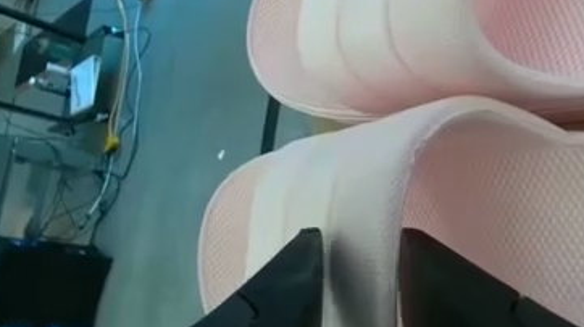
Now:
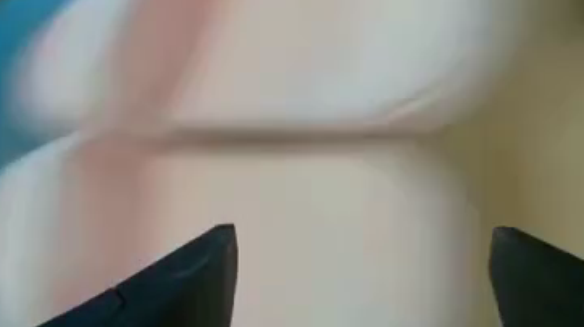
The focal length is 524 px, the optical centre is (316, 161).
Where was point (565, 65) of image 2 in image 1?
out of view
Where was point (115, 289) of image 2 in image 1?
on the gripper
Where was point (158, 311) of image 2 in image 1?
on the gripper
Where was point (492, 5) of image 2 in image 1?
out of view
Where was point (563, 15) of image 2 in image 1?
out of view
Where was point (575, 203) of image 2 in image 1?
out of view
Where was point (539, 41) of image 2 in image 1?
out of view
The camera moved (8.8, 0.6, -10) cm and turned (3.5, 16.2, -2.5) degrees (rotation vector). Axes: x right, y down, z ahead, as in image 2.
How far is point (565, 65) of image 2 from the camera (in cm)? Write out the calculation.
Match in image 1: out of view, so can't triangulate
Estimated depth ≈ 32.0 cm
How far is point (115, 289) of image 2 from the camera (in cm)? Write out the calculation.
Match in image 1: it moves with the camera, so can't triangulate
Estimated depth ≈ 7.5 cm
